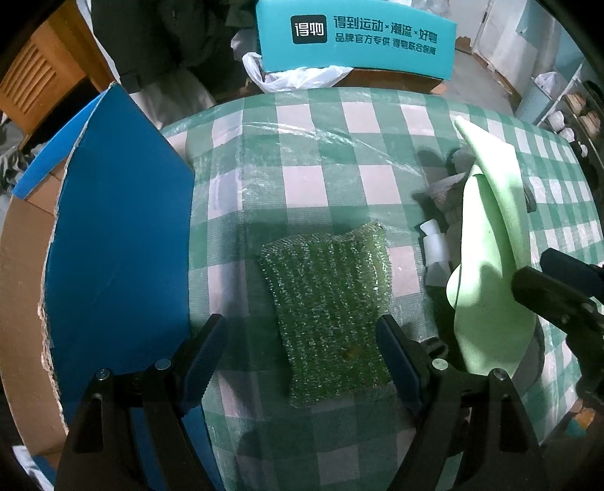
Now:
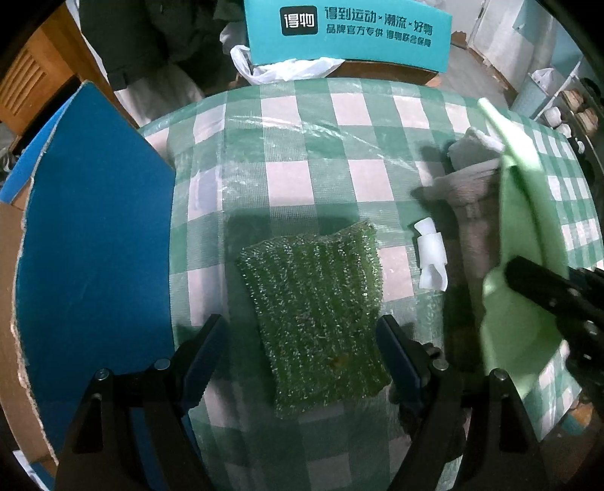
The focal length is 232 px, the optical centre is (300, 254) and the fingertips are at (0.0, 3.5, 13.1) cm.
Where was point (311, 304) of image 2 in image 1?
[327, 297]
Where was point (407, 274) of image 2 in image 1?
[414, 271]
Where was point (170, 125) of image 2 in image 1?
[188, 129]
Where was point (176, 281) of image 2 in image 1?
[196, 276]
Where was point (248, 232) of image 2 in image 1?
[267, 231]
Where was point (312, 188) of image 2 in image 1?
[325, 191]
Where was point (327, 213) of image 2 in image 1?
[339, 214]
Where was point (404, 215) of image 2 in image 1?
[411, 217]
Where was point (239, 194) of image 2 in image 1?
[258, 195]
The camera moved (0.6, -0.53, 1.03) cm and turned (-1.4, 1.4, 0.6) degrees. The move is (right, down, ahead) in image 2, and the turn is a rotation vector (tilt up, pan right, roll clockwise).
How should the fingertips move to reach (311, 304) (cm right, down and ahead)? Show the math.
Match in image 1: (327, 297)
Lens distortion: small
With the camera's turn undone = (327, 297) rotated by (1.4, -1.4, -0.6) degrees = (322, 291)
Parallax in y = 291 - 304 = -13 px
Pixels from centre = 291 - 254 = 37 px
Depth = (focal length · move down - pixels from centre · move ahead) / parallax = (232 · (-0.53) - 37 · 1.03) / (-13) = (-122.96 - 38.11) / (-13) = -161.07 / (-13) = 12.4 cm
Right of the camera = (x - centre x) · depth / focal length = (311 - 300) · 12.4 / 232 = 0.6 cm
Down from the camera = (y - centre y) · depth / focal length = (304 - 254) · 12.4 / 232 = 2.7 cm
From the fingertips = (right, down, depth) - fingertips = (0.6, 2.7, 12.4) - (0.0, 3.5, 13.1) = (0.6, -0.8, -0.7) cm
Between the fingers? yes
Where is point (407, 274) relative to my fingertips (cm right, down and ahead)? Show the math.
Match in image 1: (414, 271)
Lens distortion: too large to triangulate
Depth by eye ≈ 14.6 cm
Right of the camera ≈ 7.3 cm
Down from the camera ≈ 1.3 cm
From the fingertips = (right, down, depth) - fingertips = (7.3, 1.3, 14.6) - (0.0, 3.5, 13.1) = (7.3, -2.2, 1.5) cm
Between the fingers? no
